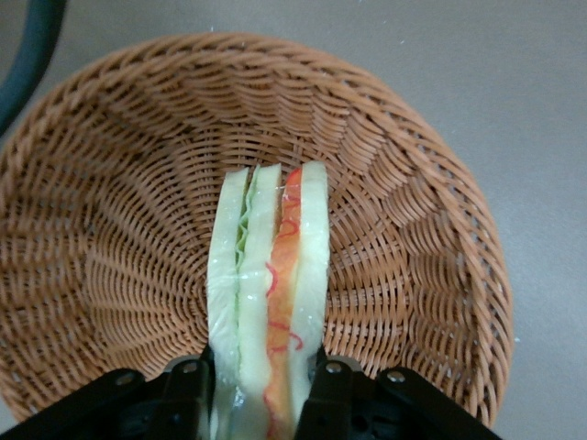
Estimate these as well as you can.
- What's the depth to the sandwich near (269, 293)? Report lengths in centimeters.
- 13.7 cm
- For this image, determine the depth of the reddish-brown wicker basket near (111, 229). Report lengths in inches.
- 9.1 in
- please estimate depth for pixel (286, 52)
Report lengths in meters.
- 0.159 m
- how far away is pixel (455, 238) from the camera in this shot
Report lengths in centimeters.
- 16.5 cm
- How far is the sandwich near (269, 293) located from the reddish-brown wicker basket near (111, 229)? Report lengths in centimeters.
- 14.6 cm
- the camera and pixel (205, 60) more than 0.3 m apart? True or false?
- false
